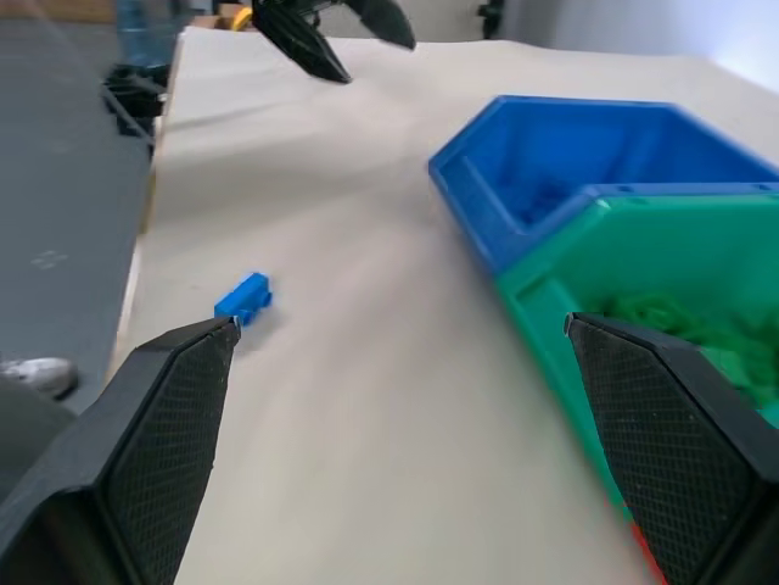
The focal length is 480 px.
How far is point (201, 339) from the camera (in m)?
0.084
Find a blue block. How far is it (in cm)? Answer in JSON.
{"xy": [242, 299], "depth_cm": 23.6}
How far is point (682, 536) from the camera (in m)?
0.065
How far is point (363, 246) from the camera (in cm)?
30.5
